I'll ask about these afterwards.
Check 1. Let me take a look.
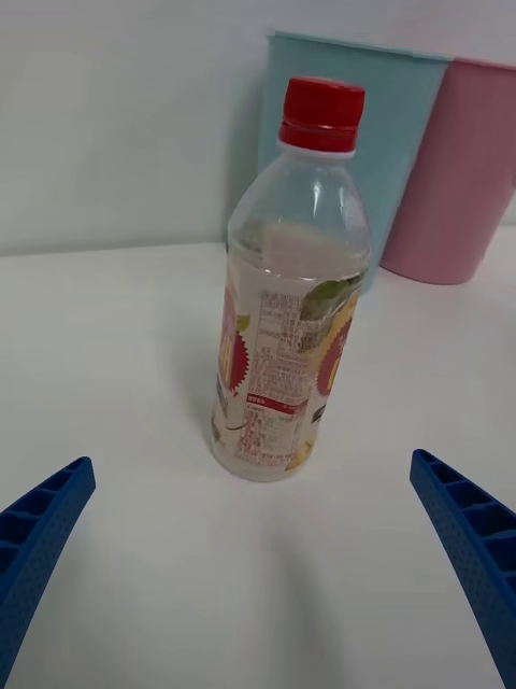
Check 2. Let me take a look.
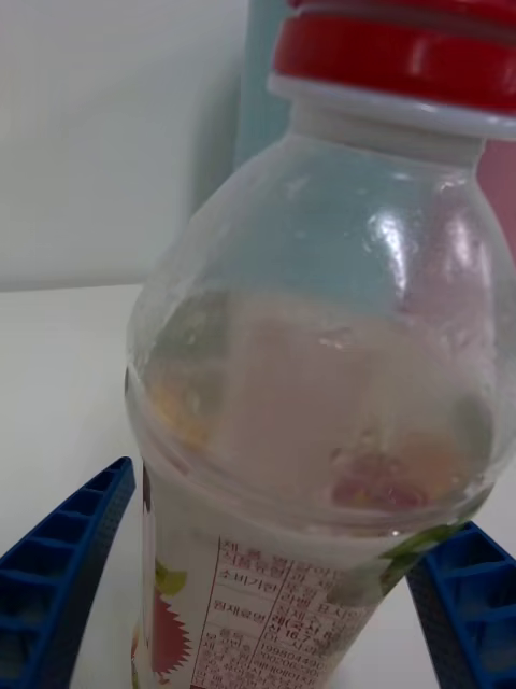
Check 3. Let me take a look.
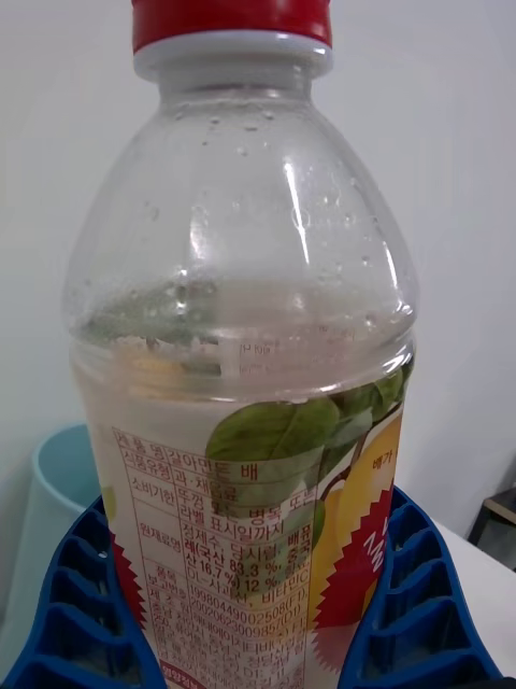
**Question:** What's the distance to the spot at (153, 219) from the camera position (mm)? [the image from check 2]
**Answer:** 359 millimeters.

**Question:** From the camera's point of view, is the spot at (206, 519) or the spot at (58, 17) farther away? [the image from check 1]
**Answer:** Looks like the spot at (58, 17).

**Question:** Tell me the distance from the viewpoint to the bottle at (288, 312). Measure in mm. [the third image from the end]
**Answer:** It's roughly 186 millimeters from the lens.

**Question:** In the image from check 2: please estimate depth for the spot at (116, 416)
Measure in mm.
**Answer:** I'd estimate 247 millimeters.

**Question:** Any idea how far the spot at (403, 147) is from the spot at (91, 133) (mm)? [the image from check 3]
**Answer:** Around 416 millimeters.

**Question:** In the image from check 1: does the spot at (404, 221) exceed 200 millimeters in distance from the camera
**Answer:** Yes.

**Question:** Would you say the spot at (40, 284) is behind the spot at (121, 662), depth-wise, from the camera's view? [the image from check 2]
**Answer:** Yes.

